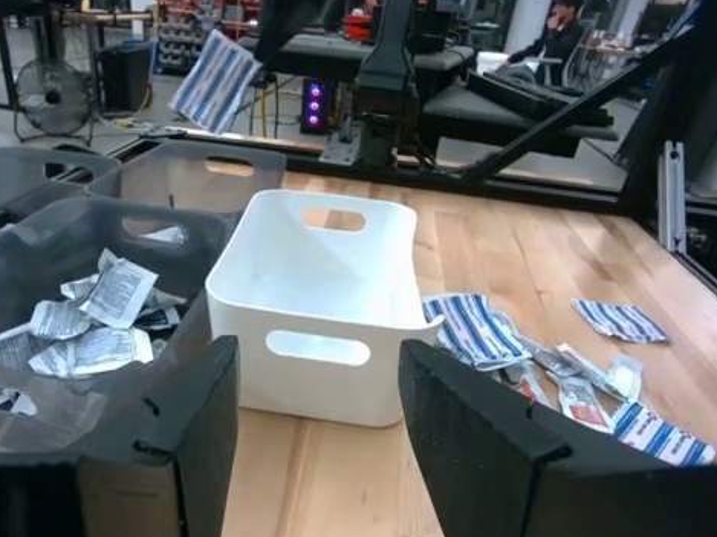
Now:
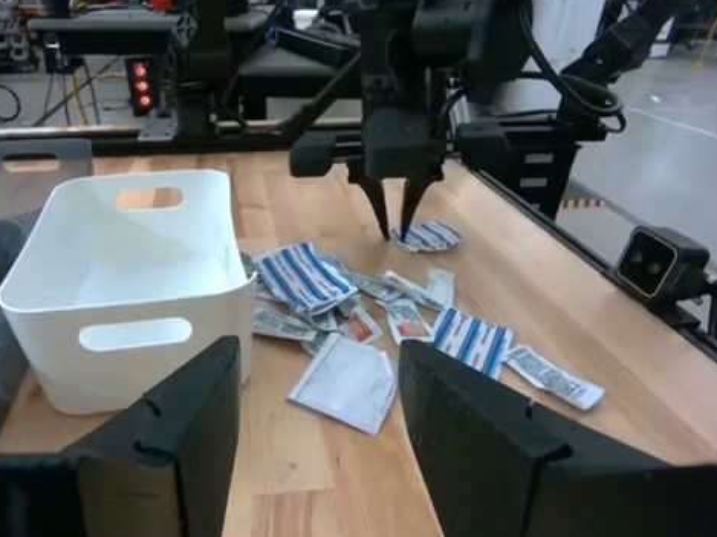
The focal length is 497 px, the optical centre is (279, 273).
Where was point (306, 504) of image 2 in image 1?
out of view
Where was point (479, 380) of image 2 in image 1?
on the gripper
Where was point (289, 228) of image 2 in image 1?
[458, 275]
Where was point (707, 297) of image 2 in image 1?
out of view
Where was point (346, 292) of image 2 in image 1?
[517, 356]
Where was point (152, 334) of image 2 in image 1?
[329, 350]
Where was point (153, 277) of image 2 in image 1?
[320, 294]
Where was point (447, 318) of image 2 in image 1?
[630, 413]
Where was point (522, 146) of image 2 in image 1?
out of view
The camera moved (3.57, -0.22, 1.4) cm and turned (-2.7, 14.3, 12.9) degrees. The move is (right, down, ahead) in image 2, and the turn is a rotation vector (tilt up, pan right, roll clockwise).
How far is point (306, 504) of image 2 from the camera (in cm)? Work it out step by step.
In image 1: out of view, so can't triangulate
Depth by eye ≈ 25.6 cm
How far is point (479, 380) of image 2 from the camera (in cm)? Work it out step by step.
In image 1: it moves with the camera, so can't triangulate
Depth by eye ≈ 8.4 cm
